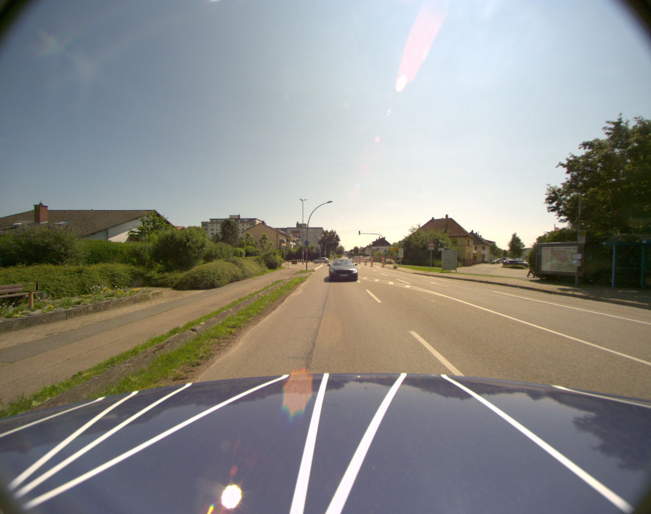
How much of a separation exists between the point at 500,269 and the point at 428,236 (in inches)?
541

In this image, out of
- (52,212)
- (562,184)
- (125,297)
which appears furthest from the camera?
(52,212)

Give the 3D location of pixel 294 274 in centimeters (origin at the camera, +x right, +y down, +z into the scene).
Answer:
(-309, 140, 2187)

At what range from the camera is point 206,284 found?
1234 cm

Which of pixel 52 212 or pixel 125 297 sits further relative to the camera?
pixel 52 212

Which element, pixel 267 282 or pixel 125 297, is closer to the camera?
pixel 125 297

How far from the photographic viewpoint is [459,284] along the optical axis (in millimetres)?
14688

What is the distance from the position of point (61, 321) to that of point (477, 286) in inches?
737

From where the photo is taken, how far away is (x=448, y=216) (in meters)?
56.2

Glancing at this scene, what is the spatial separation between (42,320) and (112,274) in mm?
7723

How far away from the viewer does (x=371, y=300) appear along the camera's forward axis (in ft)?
28.4

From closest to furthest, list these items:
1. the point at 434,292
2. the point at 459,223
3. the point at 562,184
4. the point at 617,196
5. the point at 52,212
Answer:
the point at 434,292, the point at 617,196, the point at 562,184, the point at 52,212, the point at 459,223

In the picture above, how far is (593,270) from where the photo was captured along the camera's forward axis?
1312cm

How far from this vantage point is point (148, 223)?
2320 cm

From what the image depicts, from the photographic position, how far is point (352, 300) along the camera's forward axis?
8.60 meters

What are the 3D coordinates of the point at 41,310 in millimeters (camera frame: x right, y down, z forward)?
(-8448, 1510, 6756)

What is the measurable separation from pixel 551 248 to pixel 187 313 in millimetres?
20528

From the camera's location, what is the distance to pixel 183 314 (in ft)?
24.7

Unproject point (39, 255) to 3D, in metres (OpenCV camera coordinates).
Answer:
(-14.59, -0.22, 11.62)

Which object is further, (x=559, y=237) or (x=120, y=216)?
(x=120, y=216)

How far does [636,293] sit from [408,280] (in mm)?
10507

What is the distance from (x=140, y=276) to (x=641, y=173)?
2824cm

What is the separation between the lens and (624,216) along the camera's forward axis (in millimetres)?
12682
